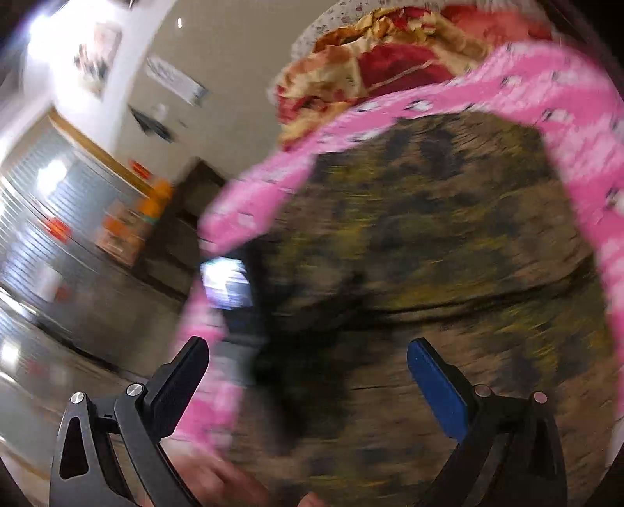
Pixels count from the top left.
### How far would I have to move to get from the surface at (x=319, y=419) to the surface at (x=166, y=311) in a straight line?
~236.1 cm

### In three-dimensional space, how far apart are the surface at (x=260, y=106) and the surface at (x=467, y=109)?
~132.3 cm

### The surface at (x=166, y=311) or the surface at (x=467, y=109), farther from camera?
the surface at (x=166, y=311)

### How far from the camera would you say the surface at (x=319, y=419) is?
~19.3 cm

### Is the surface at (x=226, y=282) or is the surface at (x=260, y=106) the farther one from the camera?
the surface at (x=260, y=106)

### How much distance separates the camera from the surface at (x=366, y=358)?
~19.9 cm

